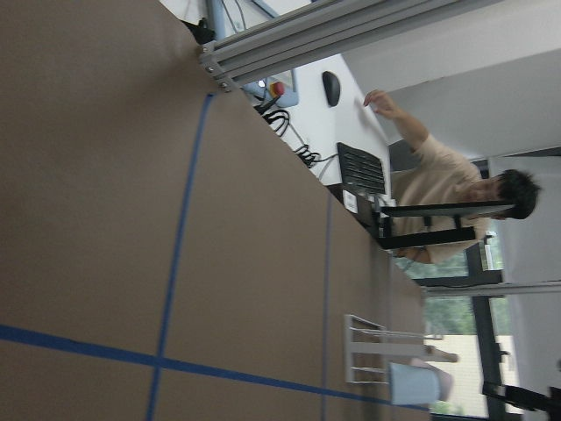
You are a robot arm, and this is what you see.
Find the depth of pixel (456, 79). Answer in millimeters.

2210 millimetres

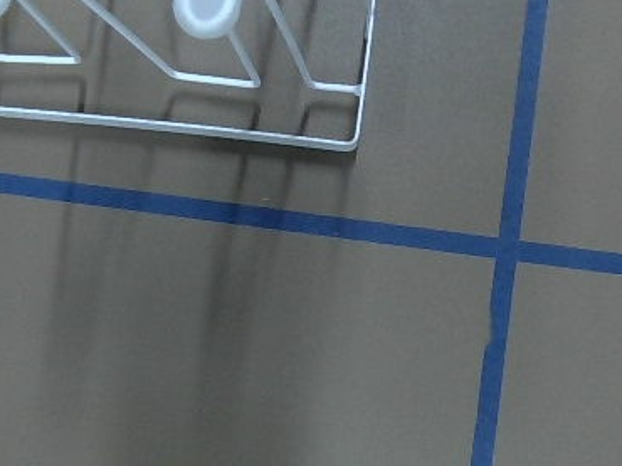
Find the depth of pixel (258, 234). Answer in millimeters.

372 millimetres

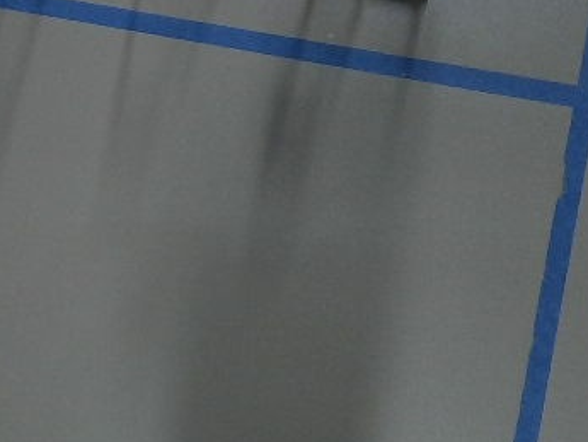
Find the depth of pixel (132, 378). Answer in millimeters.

368 millimetres

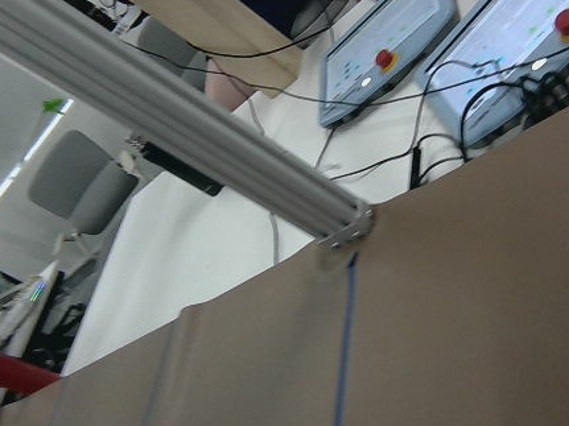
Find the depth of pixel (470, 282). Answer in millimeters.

497 millimetres

